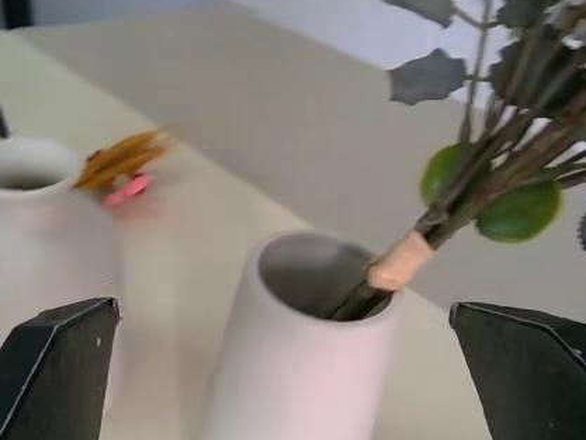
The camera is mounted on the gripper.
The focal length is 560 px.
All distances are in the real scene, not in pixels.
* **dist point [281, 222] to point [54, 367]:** 43 cm
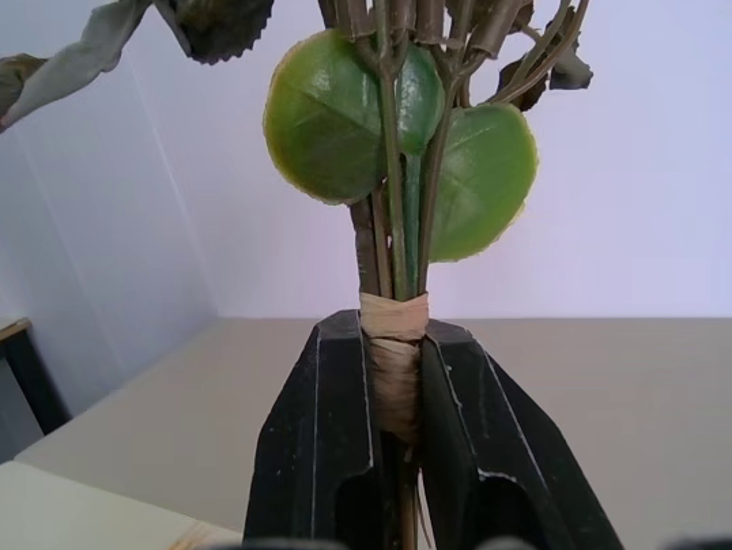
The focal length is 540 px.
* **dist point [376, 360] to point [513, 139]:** 5 cm
